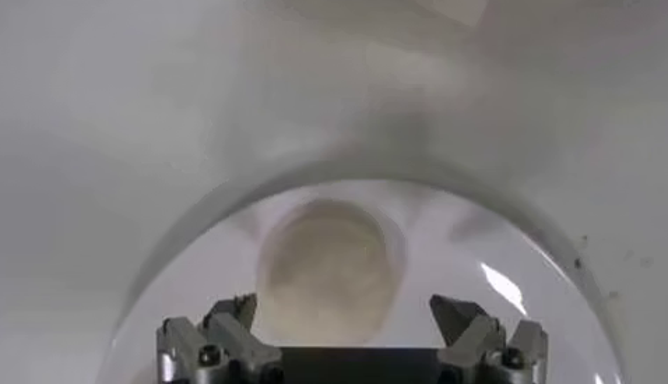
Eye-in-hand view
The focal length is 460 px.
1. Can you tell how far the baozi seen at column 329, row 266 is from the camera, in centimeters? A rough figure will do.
28 centimeters
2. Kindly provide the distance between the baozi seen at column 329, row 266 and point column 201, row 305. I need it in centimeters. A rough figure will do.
8 centimeters
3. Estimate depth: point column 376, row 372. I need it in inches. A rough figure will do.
6 inches
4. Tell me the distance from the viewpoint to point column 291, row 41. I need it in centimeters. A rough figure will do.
30 centimeters
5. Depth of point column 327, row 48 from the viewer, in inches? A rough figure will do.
12 inches
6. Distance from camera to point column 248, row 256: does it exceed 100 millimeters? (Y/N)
Y
